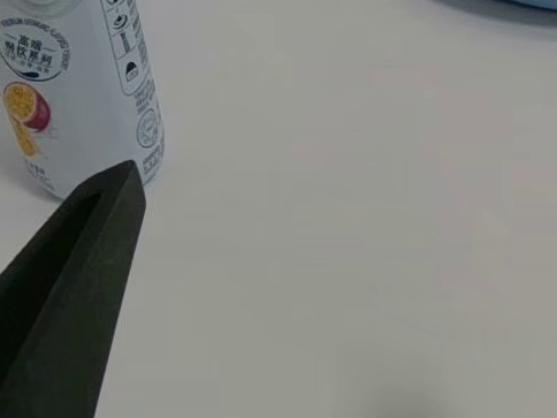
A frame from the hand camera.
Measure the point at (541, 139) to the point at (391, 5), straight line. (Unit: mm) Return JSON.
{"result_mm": 127}
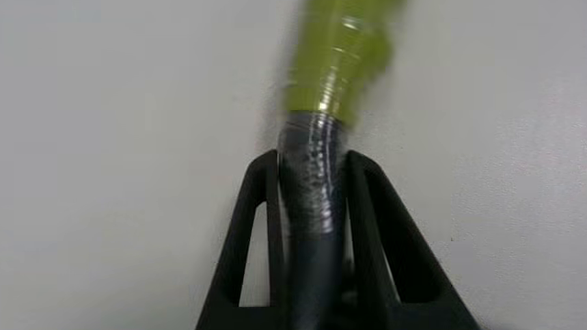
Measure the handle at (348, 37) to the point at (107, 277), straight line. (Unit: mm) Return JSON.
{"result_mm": 110}
